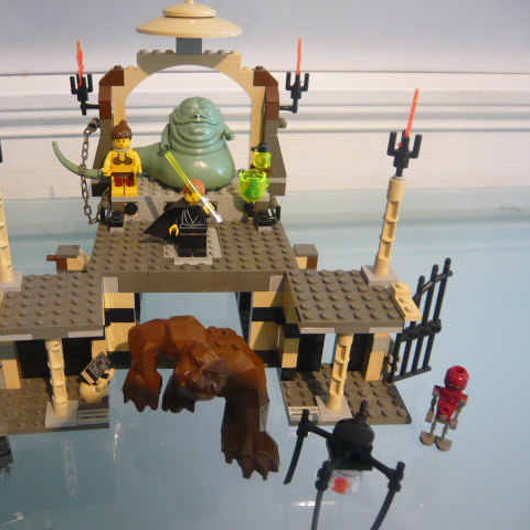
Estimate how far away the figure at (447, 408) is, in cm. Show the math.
Endpoints: (460, 365), (432, 445)
Real size ≈ 4.1 cm
Apparent size = √((460 − 432)² + (445 − 365)²) = 85 px
Focal length ≈ 570 px
Depth = focal length × real size / apparent size = 570 × 4.1 / 85 = 27.5 cm
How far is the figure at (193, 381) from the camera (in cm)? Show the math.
Endpoints: (129, 352), (277, 445)
Real size ≈ 8.7 cm
Apparent size = √((277 − 129)² + (445 − 352)²) = 175 px
Depth = focal length × real size / apparent size = 570 × 8.7 / 175 = 28.3 cm
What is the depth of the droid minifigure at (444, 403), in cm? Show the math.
Endpoints: (460, 365), (431, 445)
Real size ≈ 4.1 cm
Apparent size = √((460 − 431)² + (445 − 365)²) = 85 px
Depth = focal length × real size / apparent size = 570 × 4.1 / 85 = 27.5 cm
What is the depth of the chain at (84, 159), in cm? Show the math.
Endpoints: (91, 118), (89, 224)
Real size ≈ 6.6 cm
Apparent size = √((91 − 89)² + (224 − 118)²) = 106 px
Depth = focal length × real size / apparent size = 570 × 6.6 / 106 = 35.5 cm
